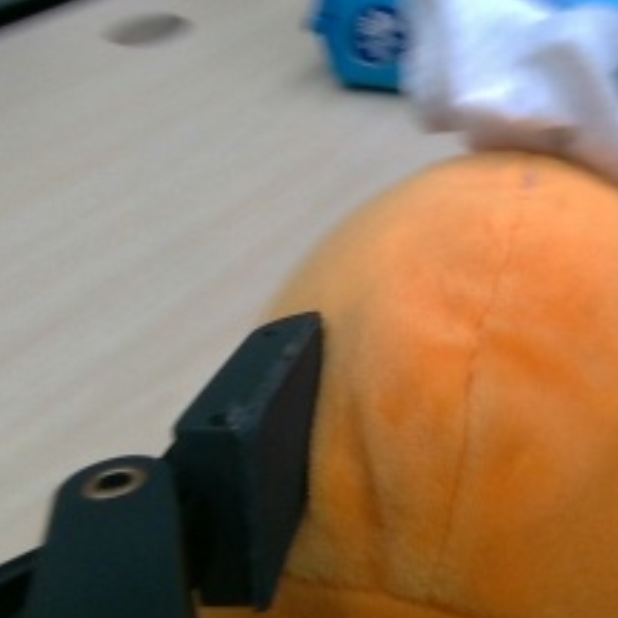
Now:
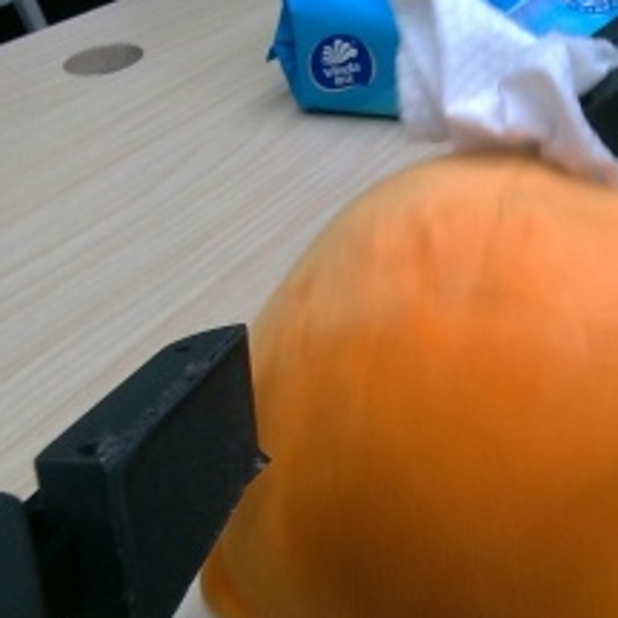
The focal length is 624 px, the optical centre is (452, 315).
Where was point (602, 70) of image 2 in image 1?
out of view
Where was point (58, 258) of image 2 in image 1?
[85, 233]
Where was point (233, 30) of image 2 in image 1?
out of view
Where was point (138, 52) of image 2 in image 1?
[179, 21]
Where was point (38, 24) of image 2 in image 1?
out of view
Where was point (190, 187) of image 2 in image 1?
[220, 162]
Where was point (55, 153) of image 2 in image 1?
[91, 124]
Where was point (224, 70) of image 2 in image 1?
[263, 41]
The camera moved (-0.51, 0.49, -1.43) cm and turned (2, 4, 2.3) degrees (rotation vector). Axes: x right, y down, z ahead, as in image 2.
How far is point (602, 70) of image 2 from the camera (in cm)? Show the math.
Same point in image 1: out of view, so can't triangulate
Estimated depth ≈ 13.5 cm
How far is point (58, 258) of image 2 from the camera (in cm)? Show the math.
Same point in image 1: (85, 233)
Lens distortion: small
Corrected for the turn = (85, 233) rotated by (-2, -4, -2.3) degrees = (23, 268)
Disparity in x = 23 - 58 = -35 px
Pixels from centre = 23 - 452 = -429 px
Depth = (focal length · move right - pixels from centre · move ahead) / disparity = (624 · (-0.51) - (-429) · (-1.43)) / (-35) = (-318.24 - 613.47) / (-35) = -931.71 / (-35) = 26.6 cm
